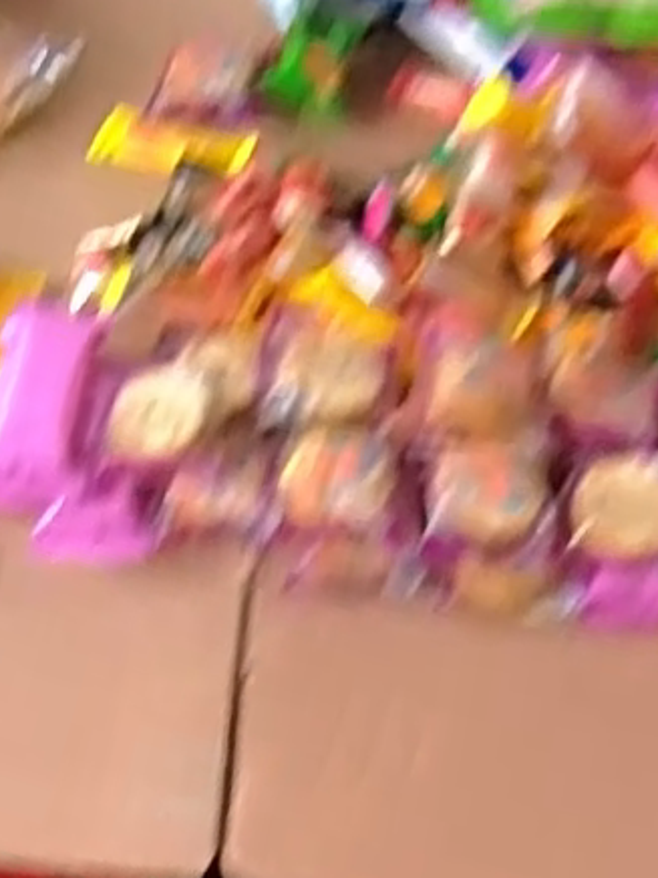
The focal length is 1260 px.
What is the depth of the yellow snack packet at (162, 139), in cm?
61.7
